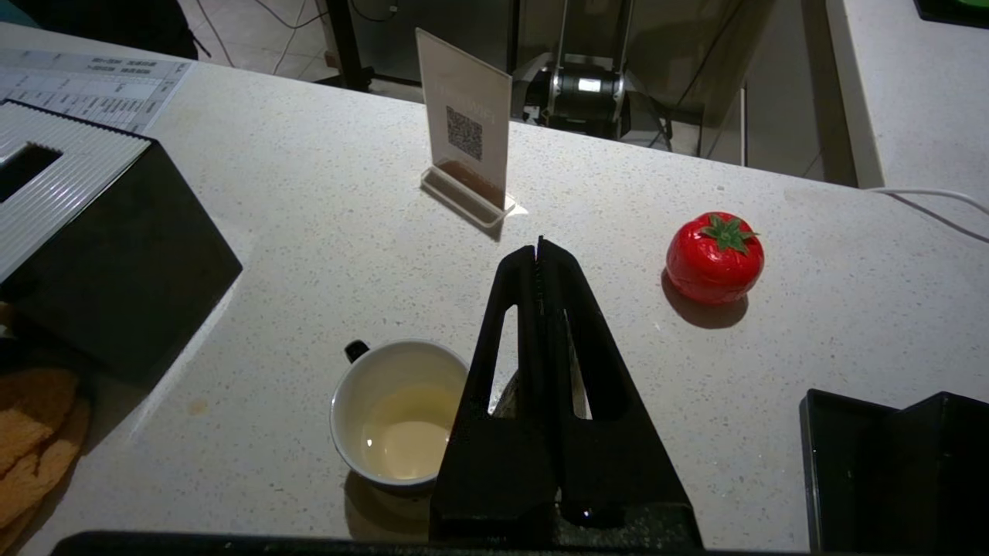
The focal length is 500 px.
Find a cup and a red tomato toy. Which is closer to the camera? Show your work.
Cup: at (399, 388), depth ≈ 34.7 cm
Red tomato toy: at (715, 248), depth ≈ 40.7 cm
Compare the depths: 34.7 < 40.7
Answer: cup
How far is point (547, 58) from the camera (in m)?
1.555
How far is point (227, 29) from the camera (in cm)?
217.8
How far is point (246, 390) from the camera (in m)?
0.407
